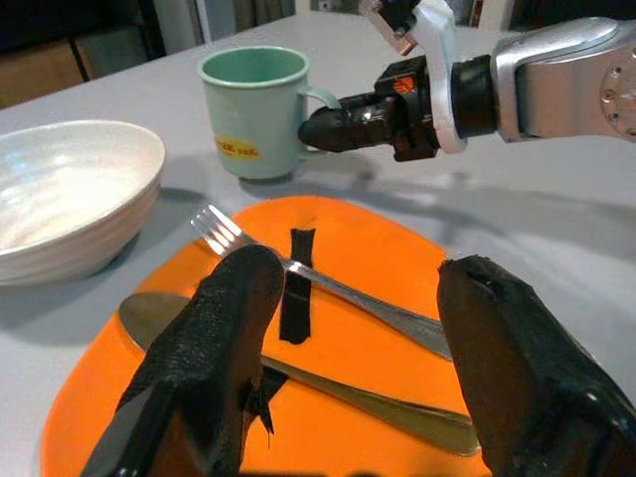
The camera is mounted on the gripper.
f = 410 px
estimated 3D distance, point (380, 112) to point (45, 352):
24.7 cm
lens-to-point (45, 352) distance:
23.3 cm
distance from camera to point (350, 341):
22.6 cm
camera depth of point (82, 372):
20.7 cm
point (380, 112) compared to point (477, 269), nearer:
point (477, 269)
